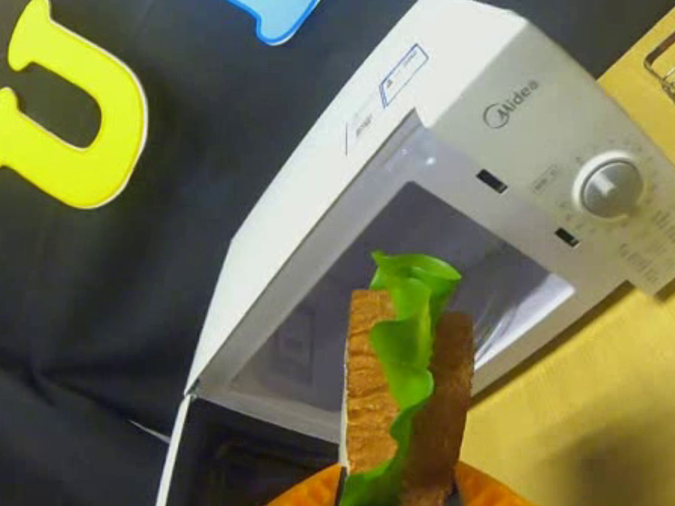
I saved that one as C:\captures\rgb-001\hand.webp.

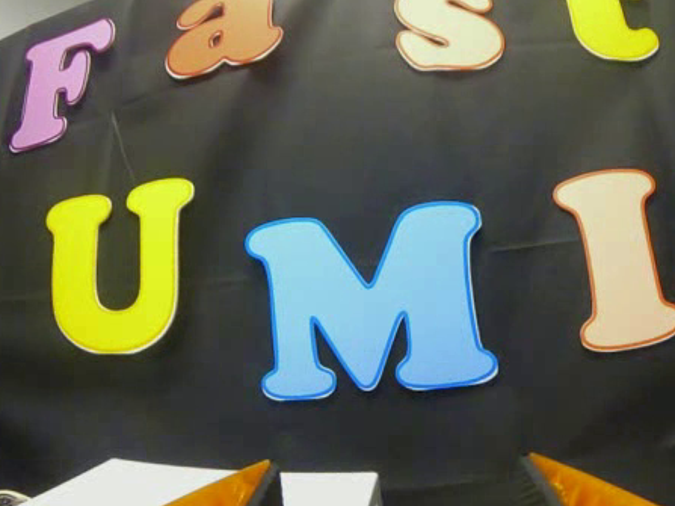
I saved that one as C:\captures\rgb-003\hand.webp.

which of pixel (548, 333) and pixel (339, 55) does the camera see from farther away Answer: pixel (339, 55)
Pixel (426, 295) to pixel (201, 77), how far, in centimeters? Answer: 57.0
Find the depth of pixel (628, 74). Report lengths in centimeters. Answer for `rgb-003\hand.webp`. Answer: 66.6
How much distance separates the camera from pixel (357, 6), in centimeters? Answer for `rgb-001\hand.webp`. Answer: 52.4
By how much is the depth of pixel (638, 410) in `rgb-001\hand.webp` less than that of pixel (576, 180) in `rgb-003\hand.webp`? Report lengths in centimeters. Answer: 37.8
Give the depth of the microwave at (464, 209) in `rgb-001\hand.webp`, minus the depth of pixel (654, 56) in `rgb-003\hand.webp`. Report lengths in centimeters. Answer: -35.5
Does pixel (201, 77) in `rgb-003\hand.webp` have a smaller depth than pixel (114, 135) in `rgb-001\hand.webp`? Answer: no
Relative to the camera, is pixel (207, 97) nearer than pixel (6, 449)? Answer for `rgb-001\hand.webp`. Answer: yes
